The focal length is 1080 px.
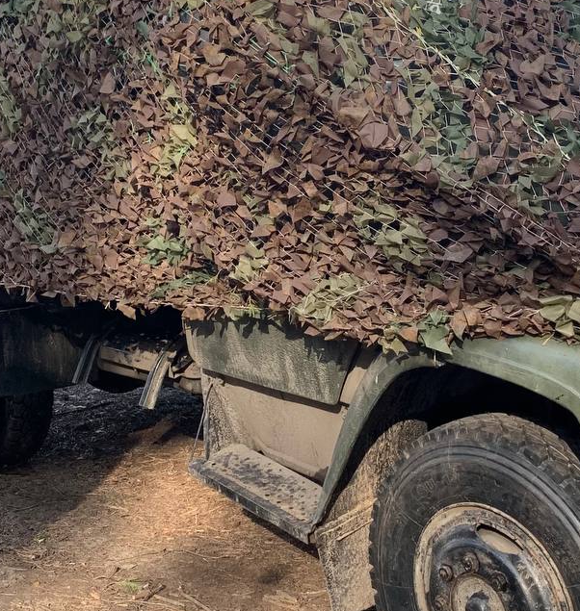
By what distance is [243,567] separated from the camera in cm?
457

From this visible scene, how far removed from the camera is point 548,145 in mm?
2987

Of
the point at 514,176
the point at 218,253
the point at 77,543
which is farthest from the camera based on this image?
the point at 77,543

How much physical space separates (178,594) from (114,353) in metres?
1.42

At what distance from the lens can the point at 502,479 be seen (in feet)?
9.29

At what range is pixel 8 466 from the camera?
6.10 m

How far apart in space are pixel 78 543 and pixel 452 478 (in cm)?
250

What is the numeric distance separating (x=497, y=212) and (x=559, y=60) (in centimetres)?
78

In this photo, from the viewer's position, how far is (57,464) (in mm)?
6243

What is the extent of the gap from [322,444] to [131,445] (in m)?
2.82

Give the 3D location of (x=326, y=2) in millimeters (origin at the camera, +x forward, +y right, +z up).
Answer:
(3347, 111, 901)

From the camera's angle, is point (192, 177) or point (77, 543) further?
point (77, 543)

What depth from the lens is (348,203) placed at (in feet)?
10.5

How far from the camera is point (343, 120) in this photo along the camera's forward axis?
312cm

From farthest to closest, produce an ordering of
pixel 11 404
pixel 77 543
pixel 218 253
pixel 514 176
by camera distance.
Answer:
pixel 11 404 > pixel 77 543 > pixel 218 253 > pixel 514 176

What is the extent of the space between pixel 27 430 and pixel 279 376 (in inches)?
101

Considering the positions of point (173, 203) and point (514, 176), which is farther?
point (173, 203)

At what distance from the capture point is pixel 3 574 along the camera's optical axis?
4534 millimetres

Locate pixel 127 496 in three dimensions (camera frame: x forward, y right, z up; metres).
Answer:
(5.57, -0.84, -0.99)

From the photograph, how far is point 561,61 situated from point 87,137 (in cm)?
181

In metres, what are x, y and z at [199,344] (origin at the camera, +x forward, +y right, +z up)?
(4.31, -0.36, -0.16)

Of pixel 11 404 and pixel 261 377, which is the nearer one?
pixel 261 377

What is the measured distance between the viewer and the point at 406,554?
3130 mm
